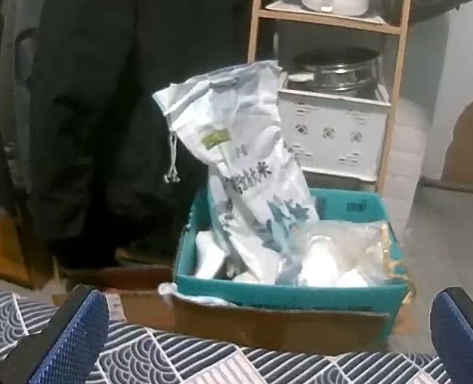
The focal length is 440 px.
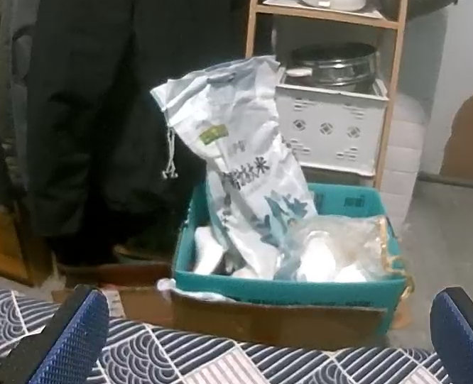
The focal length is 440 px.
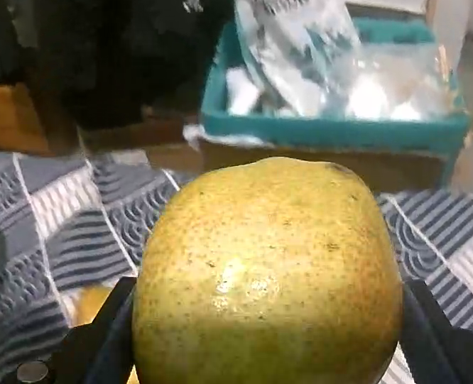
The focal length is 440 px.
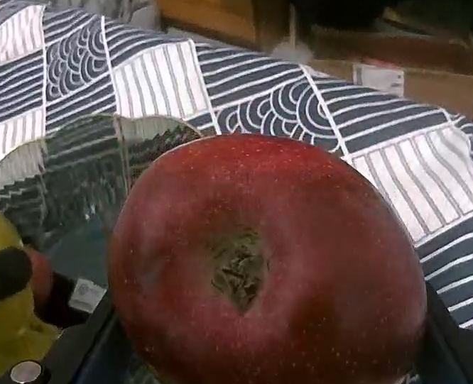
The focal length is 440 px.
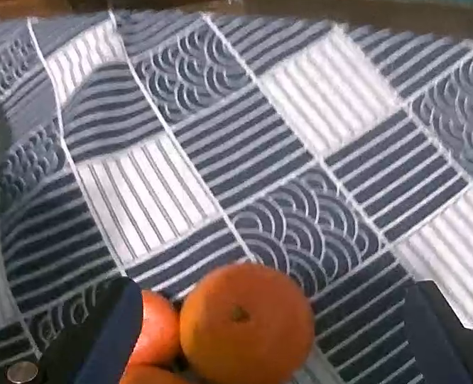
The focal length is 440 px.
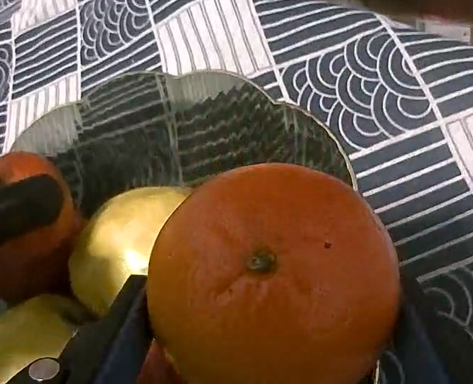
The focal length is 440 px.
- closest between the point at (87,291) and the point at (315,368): point at (315,368)
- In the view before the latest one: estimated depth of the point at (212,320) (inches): 8
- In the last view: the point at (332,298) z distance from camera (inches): 4
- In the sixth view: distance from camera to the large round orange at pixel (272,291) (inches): 4
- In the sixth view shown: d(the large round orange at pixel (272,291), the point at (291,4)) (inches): 9
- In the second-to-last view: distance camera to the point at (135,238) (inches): 11
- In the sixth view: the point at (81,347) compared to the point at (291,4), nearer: point at (81,347)
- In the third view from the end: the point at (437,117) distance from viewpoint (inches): 10
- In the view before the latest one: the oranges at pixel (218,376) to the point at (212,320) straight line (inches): 1
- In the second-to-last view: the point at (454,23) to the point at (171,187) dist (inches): 15
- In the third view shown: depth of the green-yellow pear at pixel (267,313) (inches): 3
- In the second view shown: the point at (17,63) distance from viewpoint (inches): 26
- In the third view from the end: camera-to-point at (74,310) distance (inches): 10
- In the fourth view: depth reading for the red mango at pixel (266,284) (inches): 3
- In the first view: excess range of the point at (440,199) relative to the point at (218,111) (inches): 37
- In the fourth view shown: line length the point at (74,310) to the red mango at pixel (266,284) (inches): 8
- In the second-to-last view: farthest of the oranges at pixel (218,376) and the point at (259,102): point at (259,102)
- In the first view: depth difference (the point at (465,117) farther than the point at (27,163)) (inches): 32
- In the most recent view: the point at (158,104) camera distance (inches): 11
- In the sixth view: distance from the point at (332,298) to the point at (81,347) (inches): 2
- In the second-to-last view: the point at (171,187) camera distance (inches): 11
